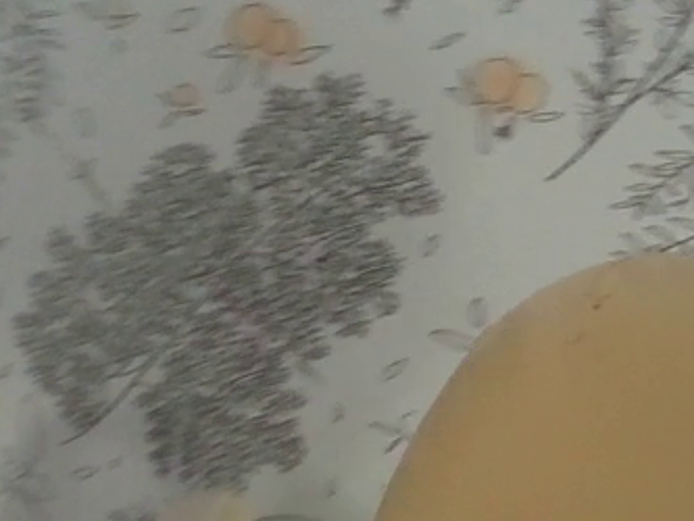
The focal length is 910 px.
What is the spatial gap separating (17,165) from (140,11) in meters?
0.055

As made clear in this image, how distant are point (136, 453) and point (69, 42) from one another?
0.113m

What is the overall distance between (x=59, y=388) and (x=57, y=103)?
0.262 ft

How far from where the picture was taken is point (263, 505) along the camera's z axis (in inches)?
9.62

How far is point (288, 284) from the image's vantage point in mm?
230

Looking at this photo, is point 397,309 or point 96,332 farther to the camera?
point 96,332

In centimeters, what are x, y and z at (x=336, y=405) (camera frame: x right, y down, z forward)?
(-0.3, 3.8, 23.3)

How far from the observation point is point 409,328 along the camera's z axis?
0.735 ft

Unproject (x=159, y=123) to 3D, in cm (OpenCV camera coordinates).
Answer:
(-4.8, -3.4, 23.2)

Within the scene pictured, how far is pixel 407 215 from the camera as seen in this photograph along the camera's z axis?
219mm

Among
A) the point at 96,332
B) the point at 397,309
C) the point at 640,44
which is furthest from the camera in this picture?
the point at 96,332

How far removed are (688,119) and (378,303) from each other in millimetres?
82

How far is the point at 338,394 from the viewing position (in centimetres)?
23.2

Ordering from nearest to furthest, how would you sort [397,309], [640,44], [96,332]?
1. [640,44]
2. [397,309]
3. [96,332]

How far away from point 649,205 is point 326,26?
8.5cm

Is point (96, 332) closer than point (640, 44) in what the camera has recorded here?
No

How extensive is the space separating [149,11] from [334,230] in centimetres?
7.1

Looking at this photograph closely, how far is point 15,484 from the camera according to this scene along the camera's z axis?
0.266 meters

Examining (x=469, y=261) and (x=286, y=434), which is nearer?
(x=469, y=261)

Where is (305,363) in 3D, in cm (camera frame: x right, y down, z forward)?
(-1.1, 2.7, 23.3)

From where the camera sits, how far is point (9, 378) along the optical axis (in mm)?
259

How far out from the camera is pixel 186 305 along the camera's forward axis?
0.239m

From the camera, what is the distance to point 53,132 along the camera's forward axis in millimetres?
240
